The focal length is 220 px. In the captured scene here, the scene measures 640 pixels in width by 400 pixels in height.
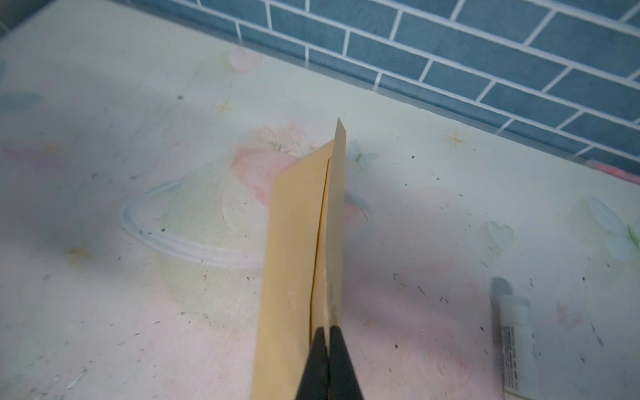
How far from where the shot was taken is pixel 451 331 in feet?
0.76

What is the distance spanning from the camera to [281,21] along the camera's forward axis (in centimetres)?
35.0

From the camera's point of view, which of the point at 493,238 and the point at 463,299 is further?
the point at 493,238

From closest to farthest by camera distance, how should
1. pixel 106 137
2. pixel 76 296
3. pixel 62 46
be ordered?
pixel 76 296 < pixel 106 137 < pixel 62 46

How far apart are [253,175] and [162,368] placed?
7.72 inches

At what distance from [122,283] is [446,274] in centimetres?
33.6

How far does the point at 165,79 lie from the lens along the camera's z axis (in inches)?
12.59

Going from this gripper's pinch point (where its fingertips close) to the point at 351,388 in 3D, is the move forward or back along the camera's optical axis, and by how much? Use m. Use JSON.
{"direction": "back", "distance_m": 0.031}

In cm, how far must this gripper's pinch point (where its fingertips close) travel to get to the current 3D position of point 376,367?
15.8

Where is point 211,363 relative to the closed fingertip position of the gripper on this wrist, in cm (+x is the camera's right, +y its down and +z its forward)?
(-10.2, 7.9, 10.9)

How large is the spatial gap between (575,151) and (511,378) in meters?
0.36

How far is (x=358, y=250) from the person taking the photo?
25.5 centimetres

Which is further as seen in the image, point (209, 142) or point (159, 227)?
point (209, 142)

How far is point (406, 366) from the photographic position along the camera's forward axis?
21.7 centimetres

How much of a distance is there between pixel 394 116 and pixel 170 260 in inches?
13.12

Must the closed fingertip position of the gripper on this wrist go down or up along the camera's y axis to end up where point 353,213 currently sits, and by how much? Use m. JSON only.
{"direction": "up", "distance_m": 0.045}

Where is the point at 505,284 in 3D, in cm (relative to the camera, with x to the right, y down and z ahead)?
(20.5, 8.0, 25.7)

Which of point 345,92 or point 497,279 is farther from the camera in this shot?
point 345,92

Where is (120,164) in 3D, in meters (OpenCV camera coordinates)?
(-0.242, -0.050, 0.265)

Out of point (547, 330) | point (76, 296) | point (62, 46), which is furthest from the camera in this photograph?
point (62, 46)

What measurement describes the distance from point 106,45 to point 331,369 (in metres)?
0.50

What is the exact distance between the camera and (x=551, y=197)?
30.9 centimetres

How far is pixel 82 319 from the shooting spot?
0.21 m

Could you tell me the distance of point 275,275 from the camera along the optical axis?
0.21 metres

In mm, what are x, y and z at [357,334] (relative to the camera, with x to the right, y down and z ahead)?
(31, 115, 223)

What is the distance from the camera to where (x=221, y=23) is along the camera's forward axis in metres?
0.39

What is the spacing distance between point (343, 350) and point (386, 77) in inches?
15.40
